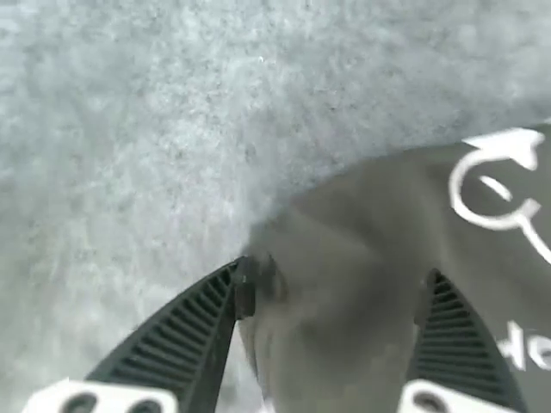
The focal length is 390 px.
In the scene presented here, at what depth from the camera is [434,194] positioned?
14.4 centimetres

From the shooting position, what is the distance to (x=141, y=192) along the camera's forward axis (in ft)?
0.506

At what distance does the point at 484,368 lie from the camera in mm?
84

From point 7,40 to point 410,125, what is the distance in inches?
6.12

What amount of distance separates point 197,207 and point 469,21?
0.126 metres

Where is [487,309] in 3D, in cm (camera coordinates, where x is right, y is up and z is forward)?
(7.6, -3.8, 14.6)

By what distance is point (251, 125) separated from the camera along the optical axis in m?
0.150

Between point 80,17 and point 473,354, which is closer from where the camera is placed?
point 473,354

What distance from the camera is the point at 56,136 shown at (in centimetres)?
15.0

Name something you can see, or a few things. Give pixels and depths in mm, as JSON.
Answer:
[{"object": "black shirt", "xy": [370, 249], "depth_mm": 145}]

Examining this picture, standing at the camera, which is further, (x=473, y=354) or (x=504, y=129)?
(x=504, y=129)

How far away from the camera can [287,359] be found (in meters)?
0.145

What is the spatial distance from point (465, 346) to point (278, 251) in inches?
2.93

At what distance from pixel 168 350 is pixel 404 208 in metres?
0.096

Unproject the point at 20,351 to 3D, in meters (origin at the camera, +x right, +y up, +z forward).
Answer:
(-0.113, -0.062, 0.165)

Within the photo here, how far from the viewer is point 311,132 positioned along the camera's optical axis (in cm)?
15.1

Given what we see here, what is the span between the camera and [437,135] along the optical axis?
0.152 metres
